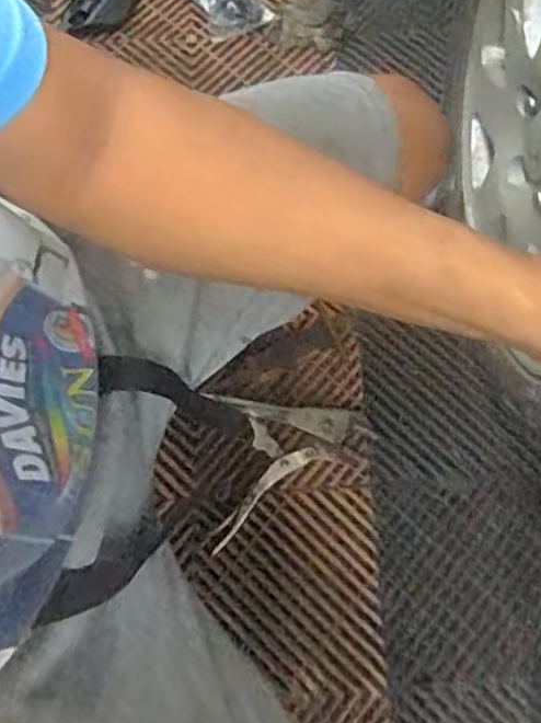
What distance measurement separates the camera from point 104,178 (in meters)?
0.33

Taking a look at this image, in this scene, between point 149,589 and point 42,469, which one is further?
point 149,589

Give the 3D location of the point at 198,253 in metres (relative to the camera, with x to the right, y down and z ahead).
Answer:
(-0.036, -0.055, 0.357)

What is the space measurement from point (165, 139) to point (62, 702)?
35.5 centimetres

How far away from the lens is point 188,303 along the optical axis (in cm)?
54.4

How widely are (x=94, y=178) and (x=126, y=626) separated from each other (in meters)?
0.31

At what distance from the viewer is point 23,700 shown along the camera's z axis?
48.5cm

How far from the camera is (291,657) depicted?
0.80 metres

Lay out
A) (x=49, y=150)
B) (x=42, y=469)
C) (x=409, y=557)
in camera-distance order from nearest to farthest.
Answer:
(x=49, y=150)
(x=42, y=469)
(x=409, y=557)

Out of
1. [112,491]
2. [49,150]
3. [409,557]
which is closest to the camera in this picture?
[49,150]

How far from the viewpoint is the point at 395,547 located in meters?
0.82

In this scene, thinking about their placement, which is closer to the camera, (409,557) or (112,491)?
(112,491)

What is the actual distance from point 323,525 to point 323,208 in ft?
1.83

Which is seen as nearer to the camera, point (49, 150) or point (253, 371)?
point (49, 150)

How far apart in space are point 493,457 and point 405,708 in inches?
10.66

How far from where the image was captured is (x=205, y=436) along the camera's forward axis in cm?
85.1

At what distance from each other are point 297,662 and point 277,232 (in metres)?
0.59

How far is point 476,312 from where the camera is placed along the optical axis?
32.9 centimetres

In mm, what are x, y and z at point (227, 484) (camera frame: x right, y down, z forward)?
(-47, 133, 843)

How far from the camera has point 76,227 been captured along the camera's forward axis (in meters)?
0.37

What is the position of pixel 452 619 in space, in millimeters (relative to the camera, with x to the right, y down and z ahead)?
(199, 271, 812)

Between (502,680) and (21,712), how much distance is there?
0.52m

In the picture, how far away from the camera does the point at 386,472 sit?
2.715ft
